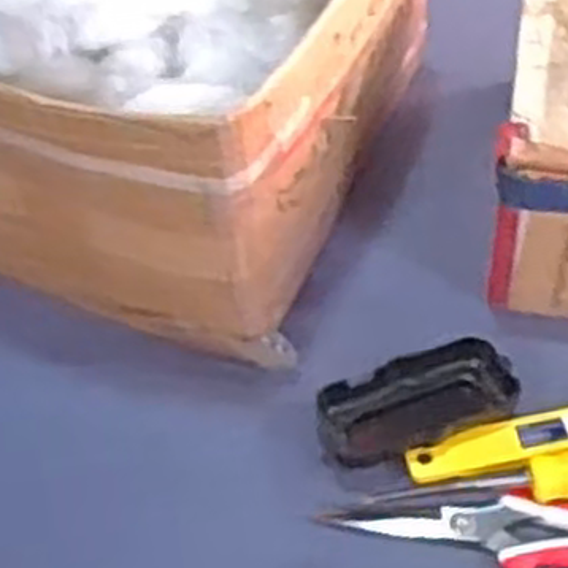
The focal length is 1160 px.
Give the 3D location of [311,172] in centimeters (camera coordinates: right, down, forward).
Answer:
(1.6, -6.3, 64.9)

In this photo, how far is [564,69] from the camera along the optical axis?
0.656m

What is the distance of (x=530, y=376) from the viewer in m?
0.668

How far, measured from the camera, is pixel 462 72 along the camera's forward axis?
2.791ft

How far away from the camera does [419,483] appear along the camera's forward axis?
63.4 cm

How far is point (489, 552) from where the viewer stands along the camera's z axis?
61.0 cm

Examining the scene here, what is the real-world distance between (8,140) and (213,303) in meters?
0.141

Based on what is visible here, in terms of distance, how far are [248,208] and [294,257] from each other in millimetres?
99

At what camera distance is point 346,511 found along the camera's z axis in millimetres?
625

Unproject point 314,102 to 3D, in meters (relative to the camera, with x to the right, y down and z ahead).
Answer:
(0.016, -0.097, 0.614)

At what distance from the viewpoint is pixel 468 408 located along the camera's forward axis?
0.663m

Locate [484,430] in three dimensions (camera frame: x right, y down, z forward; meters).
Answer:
(0.111, 0.081, 0.647)

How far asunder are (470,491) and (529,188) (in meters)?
0.165

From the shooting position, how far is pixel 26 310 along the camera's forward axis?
720 millimetres

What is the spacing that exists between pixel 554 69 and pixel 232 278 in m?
0.222

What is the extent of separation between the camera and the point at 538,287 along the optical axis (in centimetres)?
68.3
